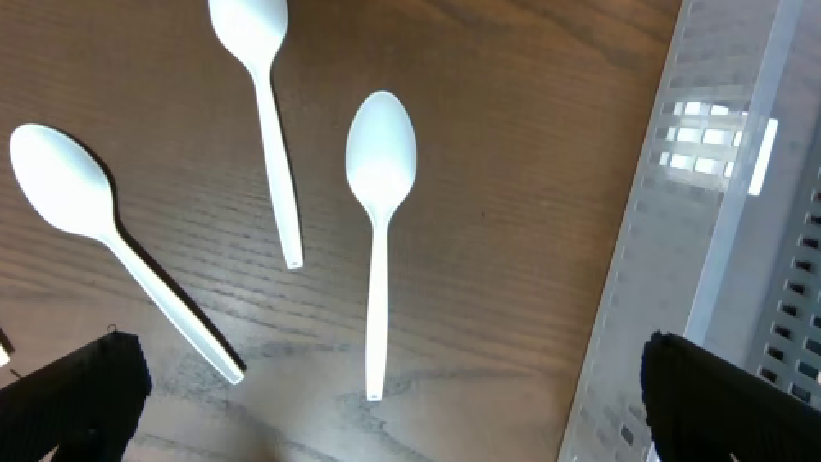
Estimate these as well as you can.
Laterally, the white basket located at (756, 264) lies away from the gripper tips by 22.1 cm to the right.
Depth-wise, along the approach, the white basket lies in front of the fingers by 19.0 cm.
